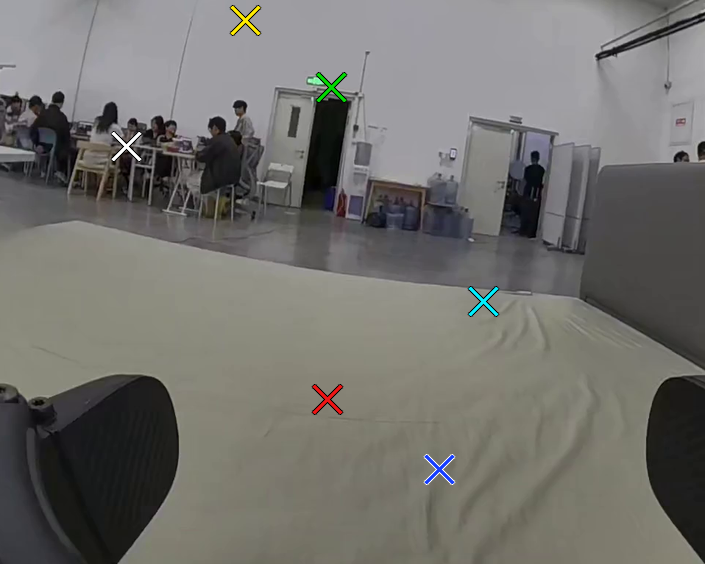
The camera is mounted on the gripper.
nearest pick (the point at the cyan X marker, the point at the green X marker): The point at the cyan X marker
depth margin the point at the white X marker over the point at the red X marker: 4.28 meters
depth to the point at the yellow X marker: 6.41 meters
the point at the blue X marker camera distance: 0.51 meters
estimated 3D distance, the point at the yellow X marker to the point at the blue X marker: 7.93 meters
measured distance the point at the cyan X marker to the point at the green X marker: 6.40 meters
